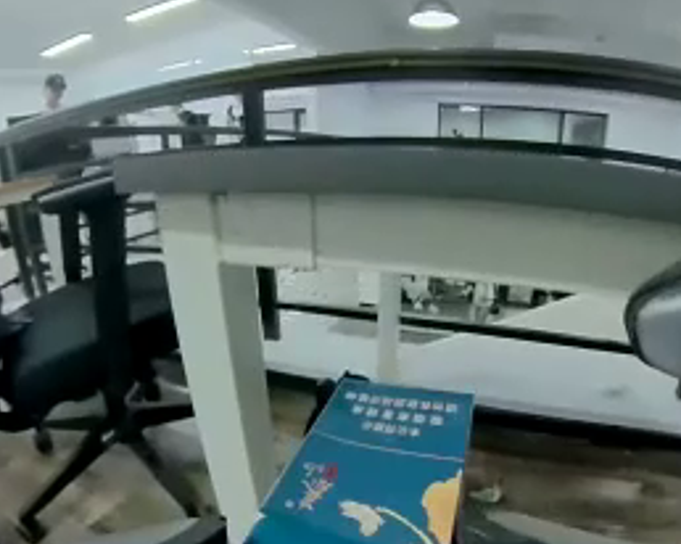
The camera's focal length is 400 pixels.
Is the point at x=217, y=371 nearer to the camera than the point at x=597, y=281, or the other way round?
The point at x=597, y=281.

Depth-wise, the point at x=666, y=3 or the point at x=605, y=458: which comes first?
The point at x=605, y=458.

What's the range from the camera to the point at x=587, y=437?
1008 mm.

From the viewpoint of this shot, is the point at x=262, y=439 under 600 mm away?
Yes.

